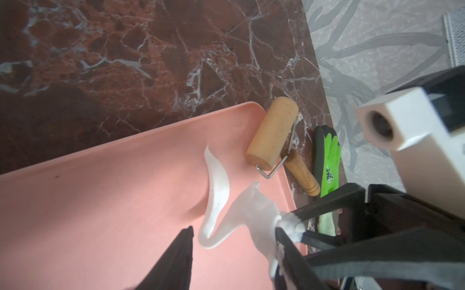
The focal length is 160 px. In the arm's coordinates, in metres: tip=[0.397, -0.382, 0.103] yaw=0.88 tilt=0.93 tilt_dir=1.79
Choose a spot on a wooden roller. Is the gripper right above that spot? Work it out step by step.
Wooden roller: pixel (264, 150)
Going straight down, the gripper lands at: (176, 214)
Offset right in the image ≈ 0.091 m
Offset up in the image ≈ 0.065 m
Image right, in the arm's axes = (cos(yaw), sin(yaw)) = (cos(0.88), sin(0.88)) = (0.637, 0.771)
Image up, in the arm's axes = (-sin(yaw), cos(yaw)) = (-0.771, 0.637)
Move = offset right * image right + offset up * image up = 0.091 * (0.637, 0.771) + 0.065 * (-0.771, 0.637) = (0.008, 0.112) m
Target = tip + move = (0.397, -0.382) + (0.008, 0.112) = (0.405, -0.270) m
Distance to move = sqrt(0.008^2 + 0.112^2) = 0.112 m
Lined up (within 0.02 m)? 0.112 >= 0.02, so no
